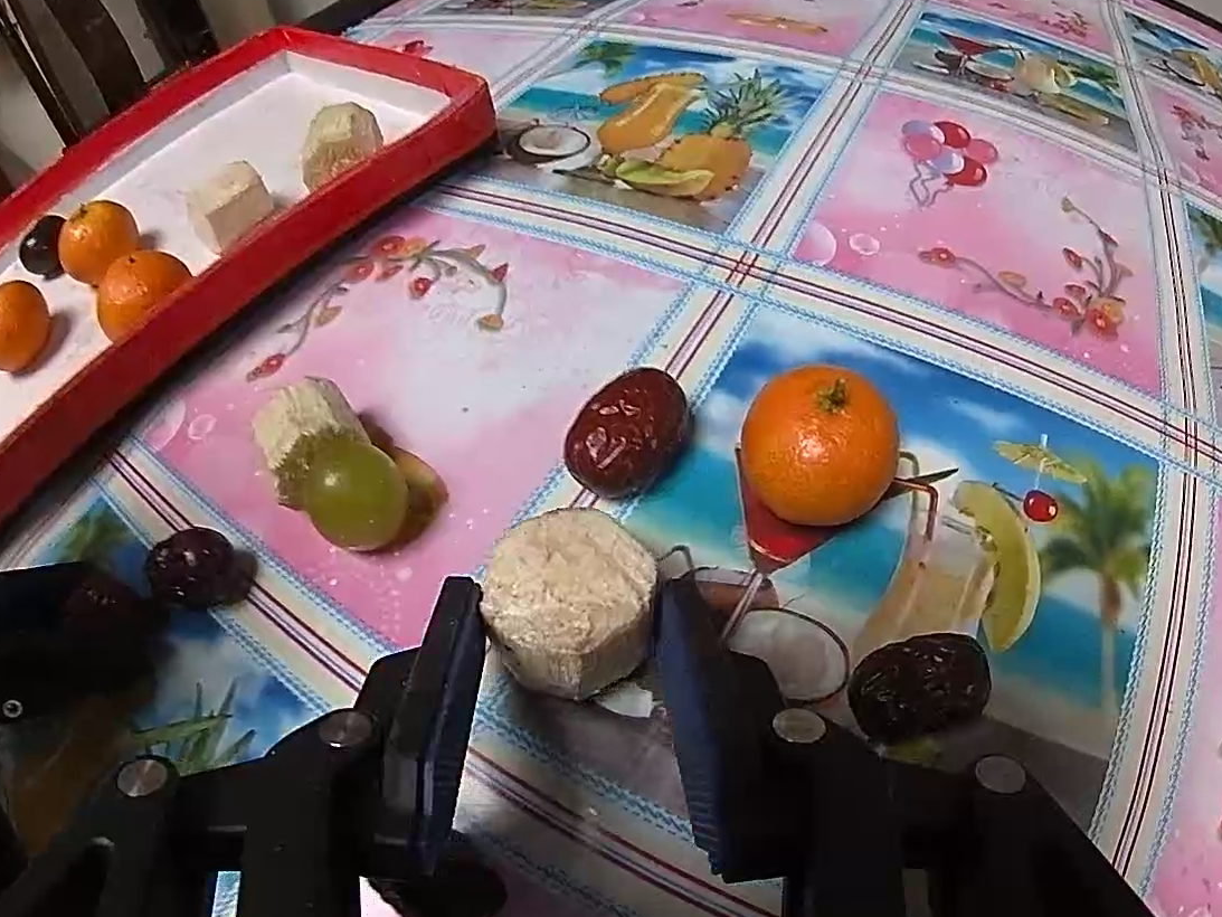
**Any idea how wide the pale cut chunk is (cm)? Number only.**
2.9

**Could you tell me whether the red date at [624, 428] would fit into a gap 6 cm wide?**
Yes.

**Which is closer: the red date at [624, 428], the pale cut chunk?**
pale cut chunk

**Which has the larger depth value, the dark date at [918, 684] or the green grape?**
green grape

**How far does the mandarin lie from the point of view of this shot (cm)? Number only.**
12.8

